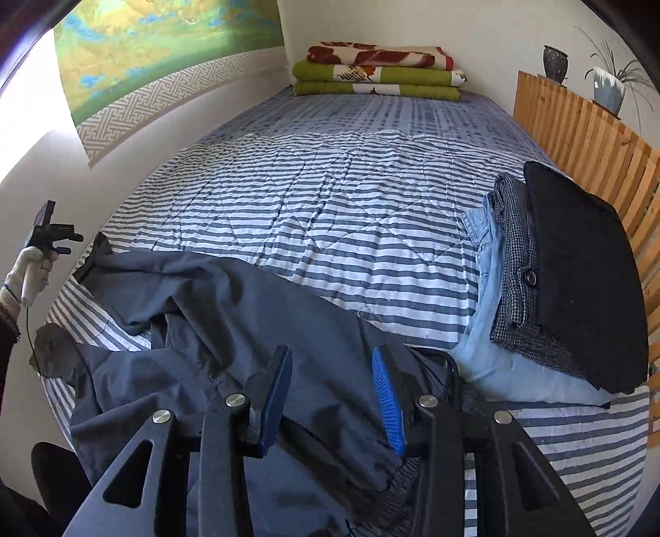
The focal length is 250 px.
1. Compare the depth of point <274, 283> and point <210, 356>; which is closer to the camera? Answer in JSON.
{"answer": "point <210, 356>"}
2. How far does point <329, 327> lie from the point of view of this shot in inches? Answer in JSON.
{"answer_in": 9.6}
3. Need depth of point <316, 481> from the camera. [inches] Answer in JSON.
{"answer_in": 6.1}
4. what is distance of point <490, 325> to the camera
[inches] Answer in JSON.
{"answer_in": 7.9}
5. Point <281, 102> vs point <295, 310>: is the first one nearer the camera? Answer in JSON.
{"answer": false}
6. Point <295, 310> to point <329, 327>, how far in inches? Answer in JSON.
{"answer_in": 1.7}
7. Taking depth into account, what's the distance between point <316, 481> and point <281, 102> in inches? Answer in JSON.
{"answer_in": 54.0}
